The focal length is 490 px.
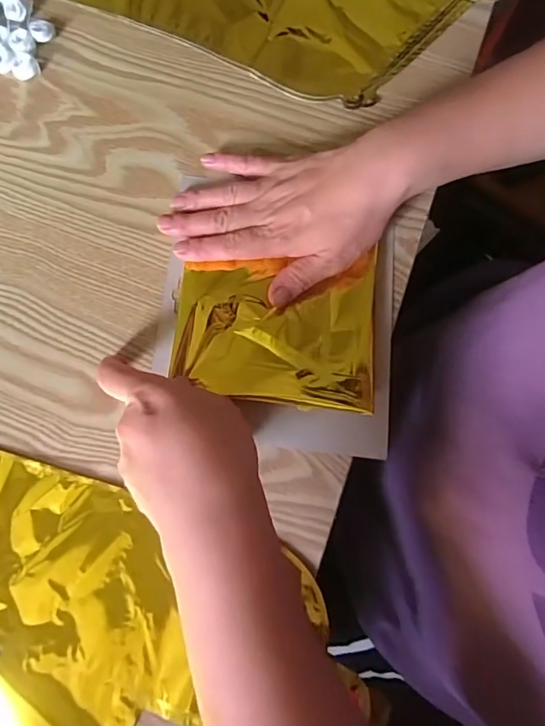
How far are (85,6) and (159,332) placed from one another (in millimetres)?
302

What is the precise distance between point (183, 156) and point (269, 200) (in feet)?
0.292

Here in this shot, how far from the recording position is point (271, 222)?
0.333m

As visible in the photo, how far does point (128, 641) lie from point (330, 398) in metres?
0.194

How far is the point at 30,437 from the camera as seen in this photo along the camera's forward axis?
34.1 centimetres

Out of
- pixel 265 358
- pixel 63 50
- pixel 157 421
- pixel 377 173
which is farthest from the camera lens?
pixel 63 50

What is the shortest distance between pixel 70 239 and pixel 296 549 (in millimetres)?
268

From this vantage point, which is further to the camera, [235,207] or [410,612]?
[410,612]

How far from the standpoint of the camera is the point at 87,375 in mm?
347

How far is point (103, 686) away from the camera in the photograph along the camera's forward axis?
1.072 ft

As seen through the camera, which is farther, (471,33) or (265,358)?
(471,33)

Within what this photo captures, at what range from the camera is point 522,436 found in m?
0.244

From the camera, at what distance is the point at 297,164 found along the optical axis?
0.334m

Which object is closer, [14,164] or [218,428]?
[218,428]

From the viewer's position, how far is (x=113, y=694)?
0.327m

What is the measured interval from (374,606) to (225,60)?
47.5 cm

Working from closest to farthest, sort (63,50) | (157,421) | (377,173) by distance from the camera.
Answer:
(157,421) < (377,173) < (63,50)

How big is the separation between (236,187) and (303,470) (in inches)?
7.91

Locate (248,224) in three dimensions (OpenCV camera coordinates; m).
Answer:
(-0.018, -0.100, 0.340)

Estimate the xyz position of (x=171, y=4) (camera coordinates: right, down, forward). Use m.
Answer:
(-0.087, -0.309, 0.375)

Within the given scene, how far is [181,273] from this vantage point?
35.5 cm

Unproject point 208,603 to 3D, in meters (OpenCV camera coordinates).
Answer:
(-0.028, 0.097, 0.224)

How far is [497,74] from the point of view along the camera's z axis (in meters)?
0.298
